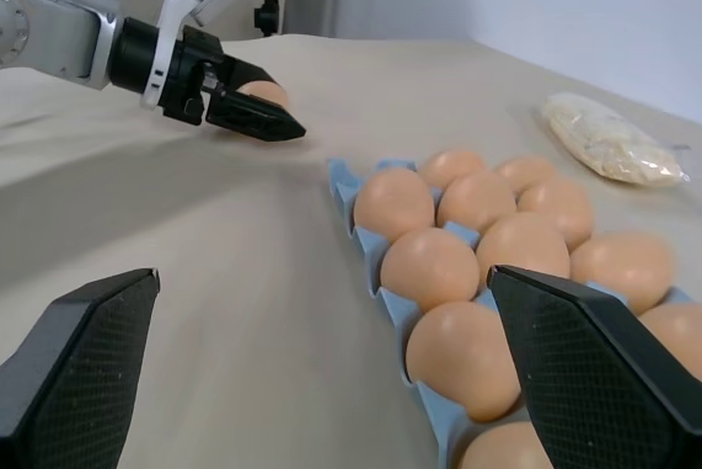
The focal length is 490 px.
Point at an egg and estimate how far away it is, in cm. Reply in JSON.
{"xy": [268, 91], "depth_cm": 38.0}
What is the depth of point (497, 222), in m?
0.238
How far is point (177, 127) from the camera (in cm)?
43.0
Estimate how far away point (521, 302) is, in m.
0.091
